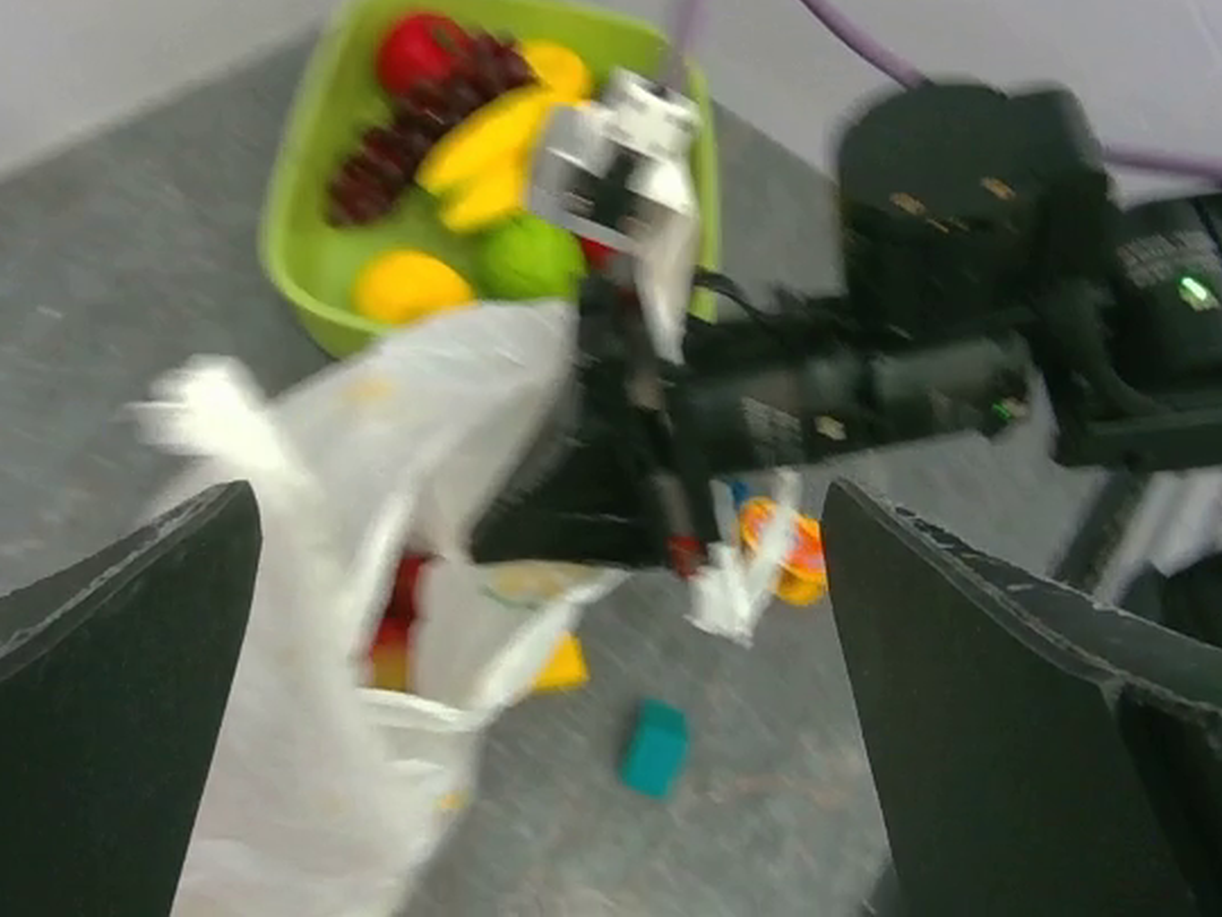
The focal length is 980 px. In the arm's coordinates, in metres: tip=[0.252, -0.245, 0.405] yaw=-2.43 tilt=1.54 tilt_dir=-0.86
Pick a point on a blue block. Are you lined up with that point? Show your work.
Blue block: pixel (659, 741)
Where the gripper would land if lowered vertically: below the image
Gap right in the image ≈ 0.115 m
Gap up in the image ≈ 0.086 m
Image right, in the arm's axes = (cos(yaw), sin(yaw)) = (cos(-2.43), sin(-2.43)) = (-0.757, -0.653)
Image up, in the arm's axes = (-sin(yaw), cos(yaw)) = (0.653, -0.757)
Move = gap right * image right + gap up * image up = 0.115 * (-0.757, -0.653) + 0.086 * (0.653, -0.757) = (-0.031, -0.140) m
Target = tip + move = (0.252, -0.245) + (-0.031, -0.140) = (0.221, -0.385) m
Distance to move = sqrt((-0.031)^2 + (-0.140)^2) = 0.143 m
Lined up (within 0.02 m)? 0.143 >= 0.02, so no
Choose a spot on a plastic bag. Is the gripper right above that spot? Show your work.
Plastic bag: pixel (372, 453)
Where the gripper would land if lowered vertically: below the image
Gap right in the image ≈ -0.038 m
Gap up in the image ≈ 0.130 m
Image right, in the arm's axes = (cos(yaw), sin(yaw)) = (cos(-2.43), sin(-2.43)) = (-0.757, -0.653)
Image up, in the arm's axes = (-sin(yaw), cos(yaw)) = (0.653, -0.757)
Move = gap right * image right + gap up * image up = -0.038 * (-0.757, -0.653) + 0.130 * (0.653, -0.757) = (0.114, -0.074) m
Target = tip + move = (0.252, -0.245) + (0.114, -0.074) = (0.366, -0.319) m
Distance to move = sqrt(0.114^2 + (-0.074)^2) = 0.136 m
Lined up (within 0.02 m)? 0.136 >= 0.02, so no
